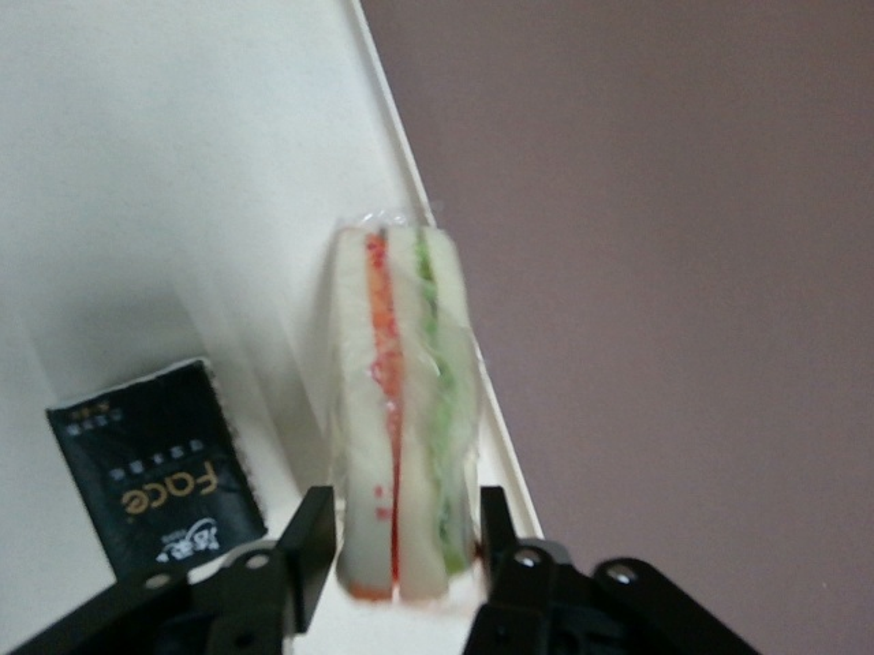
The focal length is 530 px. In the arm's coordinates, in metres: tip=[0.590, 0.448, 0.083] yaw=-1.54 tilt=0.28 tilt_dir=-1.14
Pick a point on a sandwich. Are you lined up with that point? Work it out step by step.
Sandwich: at (404, 410)
Spot straight below the gripper: (410, 508)
Offset right in the picture: about 0.002 m
Offset up in the picture: about 0.027 m
Picture right, in the arm's axes = (cos(yaw), sin(yaw)) = (cos(-1.54), sin(-1.54)) = (0.031, -1.000)
Picture up, in the arm's axes = (-sin(yaw), cos(yaw)) = (1.000, 0.031)
Move = offset right * picture right + offset up * picture up = 0.002 * (0.031, -1.000) + 0.027 * (1.000, 0.031) = (0.027, -0.001) m
Goal = tip + move = (0.590, 0.448) + (0.027, -0.001) = (0.617, 0.447) m
Distance to move = sqrt(0.027^2 + (-0.001)^2) = 0.027 m
Lined up (within 0.02 m)? 0.027 >= 0.02, so no
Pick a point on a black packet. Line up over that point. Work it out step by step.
Black packet: at (157, 486)
Spot straight below the gripper: (410, 508)
Offset right in the picture: about -0.082 m
Offset up in the picture: about -0.003 m
Picture right, in the arm's axes = (cos(yaw), sin(yaw)) = (cos(-1.54), sin(-1.54)) = (0.031, -1.000)
Picture up, in the arm's axes = (-sin(yaw), cos(yaw)) = (1.000, 0.031)
Move = offset right * picture right + offset up * picture up = -0.082 * (0.031, -1.000) + (-0.003) * (1.000, 0.031) = (-0.006, 0.082) m
Goal = tip + move = (0.590, 0.448) + (-0.006, 0.082) = (0.584, 0.530) m
Distance to move = sqrt((-0.006)^2 + 0.082^2) = 0.082 m
Lined up before moving (within 0.02 m)? 0.082 >= 0.02, so no
